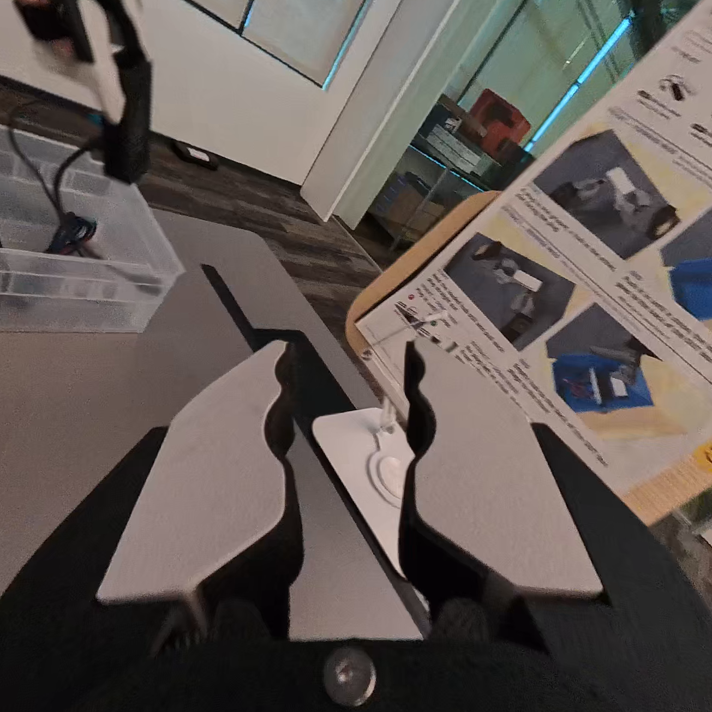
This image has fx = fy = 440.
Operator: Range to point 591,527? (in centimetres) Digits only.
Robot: 7.1
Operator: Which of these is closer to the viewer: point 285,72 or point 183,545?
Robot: point 183,545
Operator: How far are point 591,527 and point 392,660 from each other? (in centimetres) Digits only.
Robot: 4.0
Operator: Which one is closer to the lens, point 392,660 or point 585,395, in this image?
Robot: point 392,660
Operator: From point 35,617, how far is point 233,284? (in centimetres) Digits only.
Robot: 66.0
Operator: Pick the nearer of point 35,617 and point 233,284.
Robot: point 35,617
